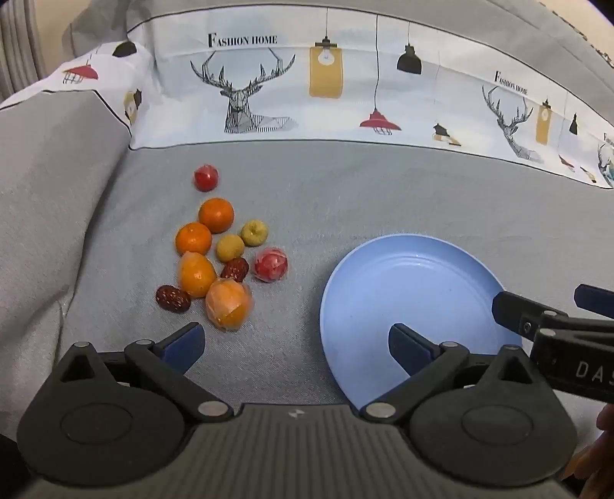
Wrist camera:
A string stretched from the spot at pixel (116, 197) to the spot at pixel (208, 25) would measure 0.36 metres.
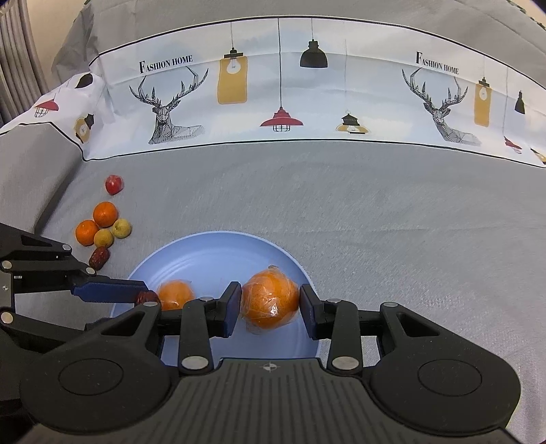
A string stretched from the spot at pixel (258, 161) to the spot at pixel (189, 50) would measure 0.33 metres.
